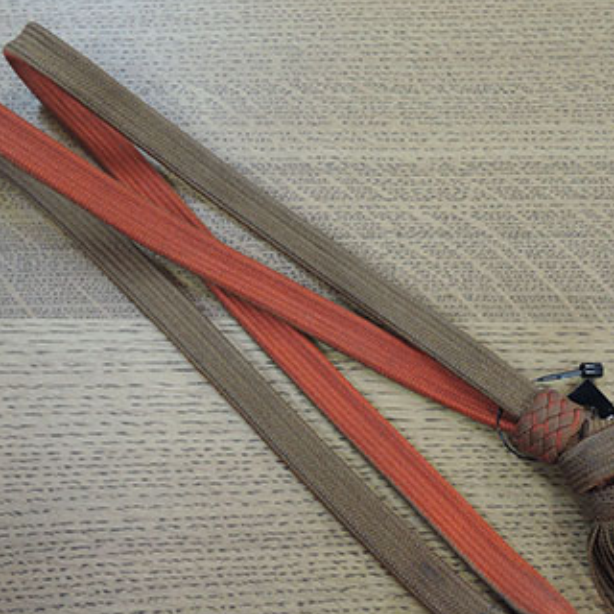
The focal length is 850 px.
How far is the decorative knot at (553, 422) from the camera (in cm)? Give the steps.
Edge pixels: (567, 396), (524, 458)
Actual size: about 2.1 cm
Size in pixels = sqrt((567 - 524)^2 + (458 - 396)^2) = 75 px
Distance from the camera = focal length * actual size / size in pixels = 850 * 2.1 / 75 = 23.8 cm
